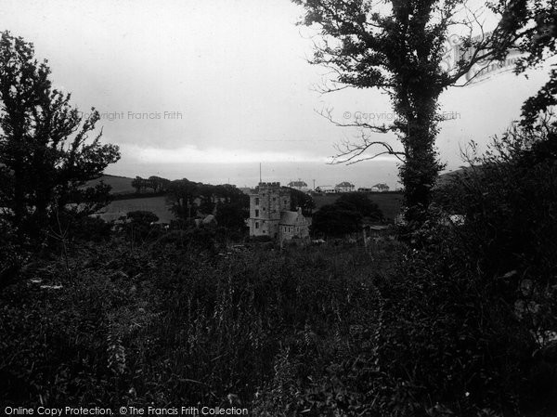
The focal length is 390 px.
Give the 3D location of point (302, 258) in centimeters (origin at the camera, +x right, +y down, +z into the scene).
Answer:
(67, 142, 1093)

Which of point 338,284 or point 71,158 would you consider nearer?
point 338,284

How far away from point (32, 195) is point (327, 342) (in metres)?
15.3

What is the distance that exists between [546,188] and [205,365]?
4.33 meters

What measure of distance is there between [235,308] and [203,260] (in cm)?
250

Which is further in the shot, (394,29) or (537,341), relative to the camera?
(394,29)

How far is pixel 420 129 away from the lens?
11430 millimetres

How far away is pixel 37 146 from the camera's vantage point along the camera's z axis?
15.6 m

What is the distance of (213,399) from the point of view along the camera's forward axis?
3.85 metres

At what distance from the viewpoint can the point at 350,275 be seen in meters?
8.98

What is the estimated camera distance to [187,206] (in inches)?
2864

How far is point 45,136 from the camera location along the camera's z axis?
54.4 ft

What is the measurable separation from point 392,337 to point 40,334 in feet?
12.4

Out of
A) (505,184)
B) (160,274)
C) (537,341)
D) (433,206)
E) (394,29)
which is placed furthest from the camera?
(394,29)

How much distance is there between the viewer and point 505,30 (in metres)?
9.99

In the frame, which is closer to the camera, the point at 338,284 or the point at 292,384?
the point at 292,384

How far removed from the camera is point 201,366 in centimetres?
431

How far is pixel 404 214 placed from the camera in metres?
11.2

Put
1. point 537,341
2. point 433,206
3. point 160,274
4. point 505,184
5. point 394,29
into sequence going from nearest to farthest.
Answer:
point 537,341
point 505,184
point 433,206
point 160,274
point 394,29

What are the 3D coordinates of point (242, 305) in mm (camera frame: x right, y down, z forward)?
(-645, 1741, 6957)

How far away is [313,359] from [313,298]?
2.62 meters

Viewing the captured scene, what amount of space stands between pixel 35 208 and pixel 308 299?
14.1 meters

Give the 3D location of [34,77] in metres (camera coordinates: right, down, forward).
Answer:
(-10.54, -5.66, 16.69)
